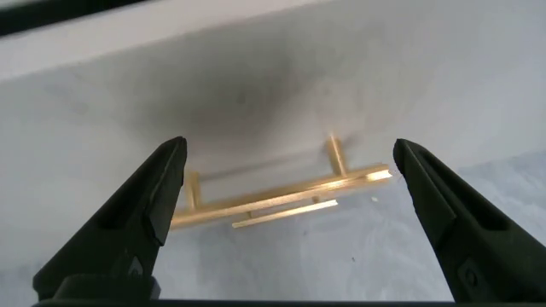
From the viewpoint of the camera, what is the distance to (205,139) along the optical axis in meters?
0.18

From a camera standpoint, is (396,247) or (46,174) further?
(396,247)

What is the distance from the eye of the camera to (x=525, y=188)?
1.933ft

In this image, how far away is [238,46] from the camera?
0.13 metres

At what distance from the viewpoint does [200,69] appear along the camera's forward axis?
0.13 metres

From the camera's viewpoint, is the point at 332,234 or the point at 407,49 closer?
the point at 407,49

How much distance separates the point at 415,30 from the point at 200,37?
10.8 cm

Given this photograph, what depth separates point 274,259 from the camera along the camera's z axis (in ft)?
2.00

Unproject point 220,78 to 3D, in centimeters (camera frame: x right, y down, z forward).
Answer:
(-2.6, -3.7, 14.0)

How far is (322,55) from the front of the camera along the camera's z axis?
0.14 meters

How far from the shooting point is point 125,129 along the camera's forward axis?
156mm

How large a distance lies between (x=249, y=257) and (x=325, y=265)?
0.546 feet

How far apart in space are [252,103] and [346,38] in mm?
61

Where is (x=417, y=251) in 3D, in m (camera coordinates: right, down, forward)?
(0.306, 0.208, 0.575)

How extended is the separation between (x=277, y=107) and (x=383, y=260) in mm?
535

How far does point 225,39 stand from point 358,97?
0.09 metres

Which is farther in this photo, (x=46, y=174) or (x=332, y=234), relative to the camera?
(x=332, y=234)

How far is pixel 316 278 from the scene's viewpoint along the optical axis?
22.96 inches

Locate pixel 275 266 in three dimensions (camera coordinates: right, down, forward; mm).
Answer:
(9, 248, 603)

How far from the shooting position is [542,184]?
0.59 m

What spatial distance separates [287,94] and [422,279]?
0.58m
